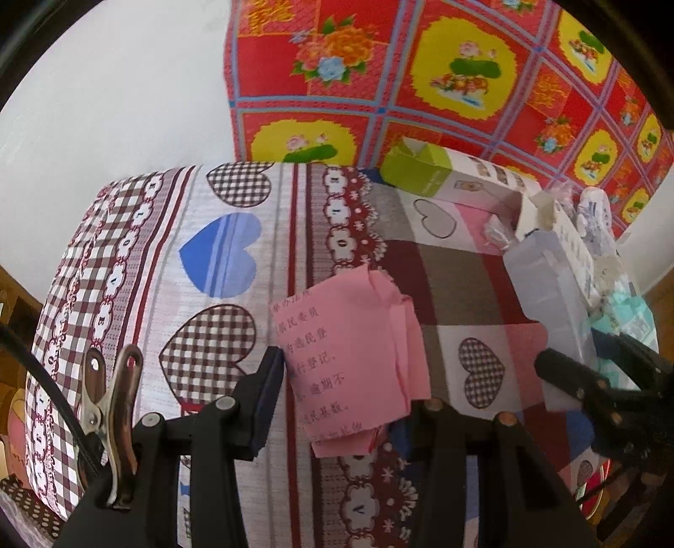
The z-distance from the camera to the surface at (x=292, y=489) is 12 cm.
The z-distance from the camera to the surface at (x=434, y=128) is 22 cm.
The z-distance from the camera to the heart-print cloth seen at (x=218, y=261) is 19 cm.
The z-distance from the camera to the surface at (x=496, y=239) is 22 cm.
